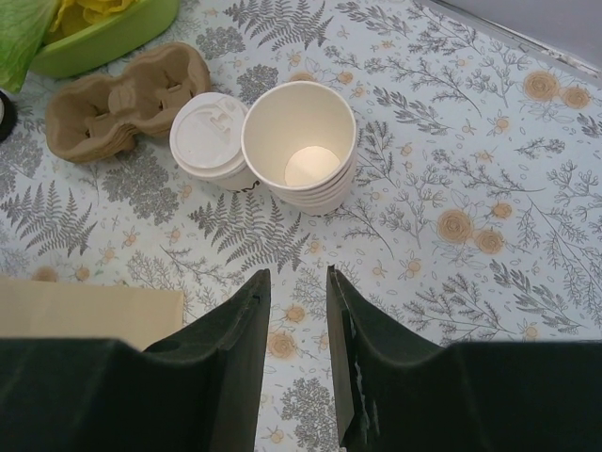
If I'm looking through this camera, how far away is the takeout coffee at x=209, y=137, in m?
0.359 meters

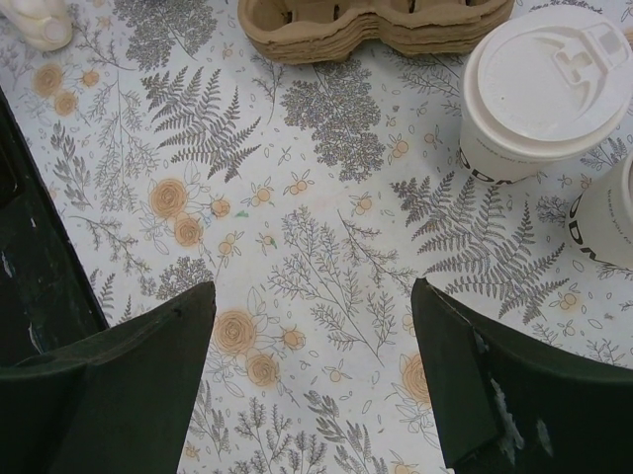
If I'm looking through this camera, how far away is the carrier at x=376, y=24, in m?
0.302 meters

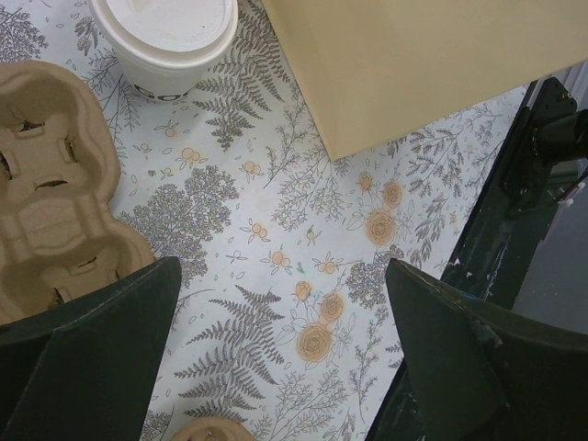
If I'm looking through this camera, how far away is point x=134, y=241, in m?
0.255 meters

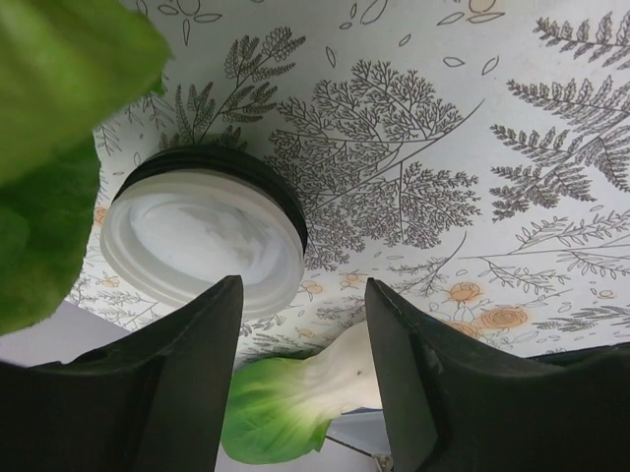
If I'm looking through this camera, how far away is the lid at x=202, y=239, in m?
0.182 meters

